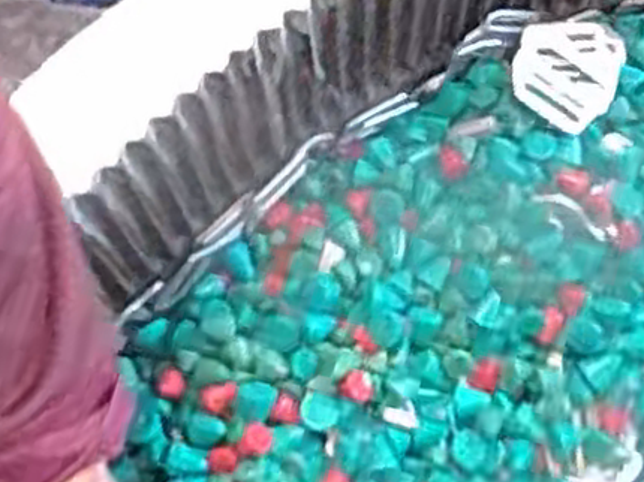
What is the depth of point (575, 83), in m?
0.63
